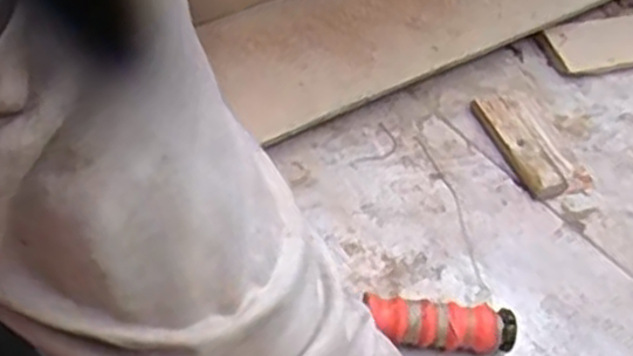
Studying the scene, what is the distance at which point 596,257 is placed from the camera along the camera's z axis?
2.202 feet

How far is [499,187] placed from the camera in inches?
27.97

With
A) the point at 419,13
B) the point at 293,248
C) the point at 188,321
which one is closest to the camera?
the point at 188,321

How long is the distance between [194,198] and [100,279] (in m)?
0.04

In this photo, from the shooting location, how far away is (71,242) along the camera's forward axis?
0.24 meters

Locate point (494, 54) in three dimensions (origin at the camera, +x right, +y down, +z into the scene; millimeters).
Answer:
(168, -117, 823)

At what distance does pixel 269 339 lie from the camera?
0.28 meters

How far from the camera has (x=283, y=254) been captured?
0.921 feet

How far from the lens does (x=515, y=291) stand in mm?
640

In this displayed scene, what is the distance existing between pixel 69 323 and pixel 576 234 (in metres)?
0.51

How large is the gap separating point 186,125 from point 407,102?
1.762ft

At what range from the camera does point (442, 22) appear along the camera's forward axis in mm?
764

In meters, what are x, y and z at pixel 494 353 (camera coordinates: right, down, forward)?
(0.121, 0.119, 0.598)

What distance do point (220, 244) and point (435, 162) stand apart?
1.577 feet

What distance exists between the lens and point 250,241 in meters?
0.27

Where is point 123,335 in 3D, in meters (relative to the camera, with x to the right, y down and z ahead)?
(-0.059, 0.048, 0.259)

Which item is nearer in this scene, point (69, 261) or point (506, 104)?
point (69, 261)

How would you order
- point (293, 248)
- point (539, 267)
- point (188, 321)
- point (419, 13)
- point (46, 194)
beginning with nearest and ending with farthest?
point (46, 194), point (188, 321), point (293, 248), point (539, 267), point (419, 13)

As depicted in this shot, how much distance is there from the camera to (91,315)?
0.26 m

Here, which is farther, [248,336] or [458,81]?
[458,81]

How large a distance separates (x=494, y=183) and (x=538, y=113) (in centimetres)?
9.6

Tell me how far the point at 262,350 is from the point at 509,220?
44.5 cm

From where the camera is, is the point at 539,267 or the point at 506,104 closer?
the point at 539,267
